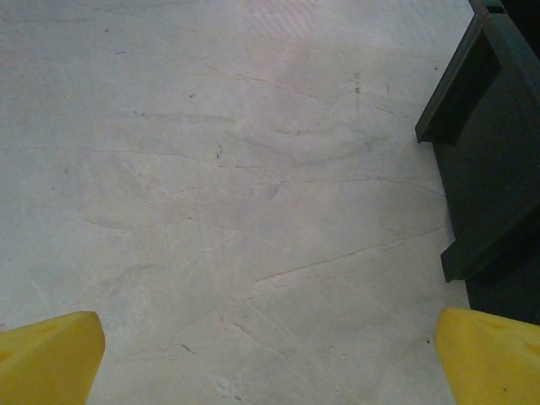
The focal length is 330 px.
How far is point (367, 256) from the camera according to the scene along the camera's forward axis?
0.524 ft

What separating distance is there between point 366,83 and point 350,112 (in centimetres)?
3.8

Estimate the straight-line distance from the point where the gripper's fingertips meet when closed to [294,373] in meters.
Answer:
0.049

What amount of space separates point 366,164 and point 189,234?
109mm

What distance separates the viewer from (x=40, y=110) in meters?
0.216

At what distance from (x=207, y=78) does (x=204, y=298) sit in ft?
0.537

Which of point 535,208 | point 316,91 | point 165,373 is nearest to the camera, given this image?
point 535,208

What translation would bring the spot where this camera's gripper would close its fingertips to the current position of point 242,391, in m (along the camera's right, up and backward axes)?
(-0.009, -0.036, -0.033)

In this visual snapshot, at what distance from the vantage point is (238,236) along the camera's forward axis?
164mm

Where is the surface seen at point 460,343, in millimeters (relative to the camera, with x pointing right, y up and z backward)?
(49, -35, -83)

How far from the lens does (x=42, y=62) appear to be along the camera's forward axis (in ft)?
0.818

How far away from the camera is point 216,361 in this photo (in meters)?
0.131

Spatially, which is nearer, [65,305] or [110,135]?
[65,305]

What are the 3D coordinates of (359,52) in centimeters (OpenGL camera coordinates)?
(7.6, 12.3, -26.8)

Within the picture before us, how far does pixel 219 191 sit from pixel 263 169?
0.029 m

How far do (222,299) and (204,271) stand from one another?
0.052ft

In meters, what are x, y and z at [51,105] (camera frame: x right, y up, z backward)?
(-0.143, 0.065, -0.219)

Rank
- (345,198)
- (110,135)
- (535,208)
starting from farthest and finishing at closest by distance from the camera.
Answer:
(110,135) > (345,198) > (535,208)

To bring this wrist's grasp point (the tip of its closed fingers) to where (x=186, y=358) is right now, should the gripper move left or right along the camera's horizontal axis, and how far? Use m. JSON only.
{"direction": "left", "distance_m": 0.032}

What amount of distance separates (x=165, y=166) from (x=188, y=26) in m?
0.163

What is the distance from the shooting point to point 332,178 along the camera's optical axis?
18.8 centimetres

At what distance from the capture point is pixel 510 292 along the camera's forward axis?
0.123 meters

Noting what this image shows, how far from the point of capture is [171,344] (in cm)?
13.4

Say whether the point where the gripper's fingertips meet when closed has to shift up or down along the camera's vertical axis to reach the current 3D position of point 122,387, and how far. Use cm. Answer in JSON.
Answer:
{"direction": "down", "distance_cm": 3.5}

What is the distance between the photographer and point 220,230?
166 mm

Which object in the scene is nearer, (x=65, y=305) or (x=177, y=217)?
(x=65, y=305)

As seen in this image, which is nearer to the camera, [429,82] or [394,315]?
[394,315]
